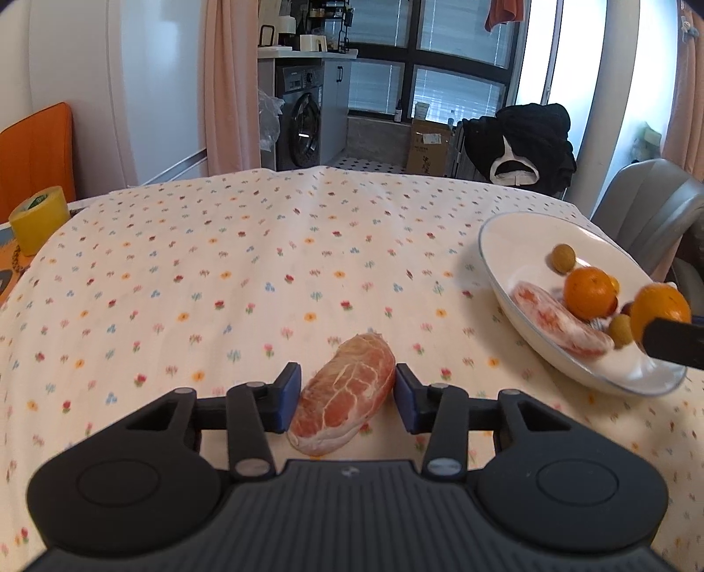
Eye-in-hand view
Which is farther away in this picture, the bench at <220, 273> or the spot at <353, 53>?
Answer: the spot at <353, 53>
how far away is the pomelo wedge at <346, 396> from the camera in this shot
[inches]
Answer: 5.0 inches
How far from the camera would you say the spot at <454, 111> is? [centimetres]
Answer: 226.4 centimetres
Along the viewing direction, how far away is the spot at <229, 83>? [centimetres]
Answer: 84.0 centimetres
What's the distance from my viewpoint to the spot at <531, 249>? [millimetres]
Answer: 257 millimetres
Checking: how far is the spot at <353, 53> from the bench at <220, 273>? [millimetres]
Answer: 2639 millimetres
